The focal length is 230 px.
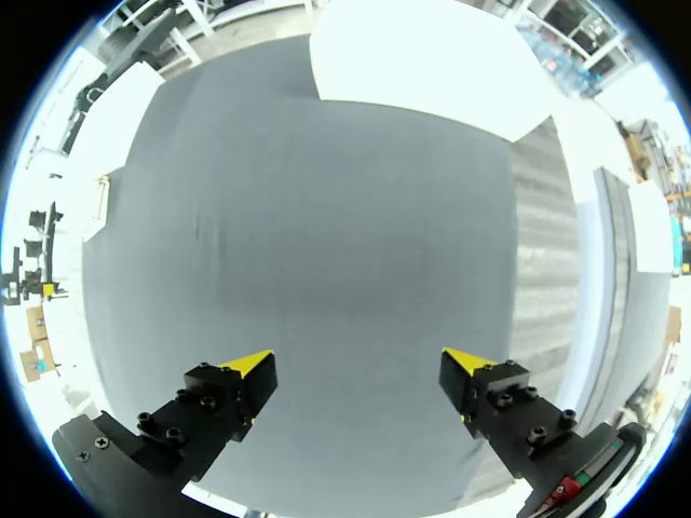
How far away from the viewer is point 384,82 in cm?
27.1

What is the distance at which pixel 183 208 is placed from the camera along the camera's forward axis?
0.324 metres

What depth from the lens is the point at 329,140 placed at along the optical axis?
324 mm

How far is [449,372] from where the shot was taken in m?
0.100

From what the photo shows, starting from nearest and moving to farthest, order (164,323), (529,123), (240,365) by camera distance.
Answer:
(240,365), (529,123), (164,323)

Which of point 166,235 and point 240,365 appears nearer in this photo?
point 240,365

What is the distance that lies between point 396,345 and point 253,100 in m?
0.512

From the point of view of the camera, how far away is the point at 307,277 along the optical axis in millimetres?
323

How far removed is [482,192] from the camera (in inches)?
12.75

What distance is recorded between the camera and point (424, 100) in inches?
11.78

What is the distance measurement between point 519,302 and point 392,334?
9.19 inches

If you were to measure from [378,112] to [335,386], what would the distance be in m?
0.454

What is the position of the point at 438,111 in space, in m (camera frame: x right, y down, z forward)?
(0.146, -0.280, 0.320)

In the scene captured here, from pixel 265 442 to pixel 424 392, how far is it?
319mm

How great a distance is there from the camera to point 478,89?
23.3 cm

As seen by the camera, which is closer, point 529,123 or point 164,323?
point 529,123

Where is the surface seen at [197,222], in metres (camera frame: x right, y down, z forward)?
(-0.279, -0.080, 0.324)

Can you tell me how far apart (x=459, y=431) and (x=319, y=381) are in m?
0.285

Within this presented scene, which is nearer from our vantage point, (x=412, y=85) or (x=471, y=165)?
(x=412, y=85)

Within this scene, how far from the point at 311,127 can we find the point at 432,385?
18.36 inches

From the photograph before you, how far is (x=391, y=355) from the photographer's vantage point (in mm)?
323

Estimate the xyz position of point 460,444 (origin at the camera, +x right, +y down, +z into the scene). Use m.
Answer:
(0.205, 0.349, 0.322)

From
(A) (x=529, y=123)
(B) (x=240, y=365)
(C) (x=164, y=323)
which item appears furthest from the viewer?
(C) (x=164, y=323)
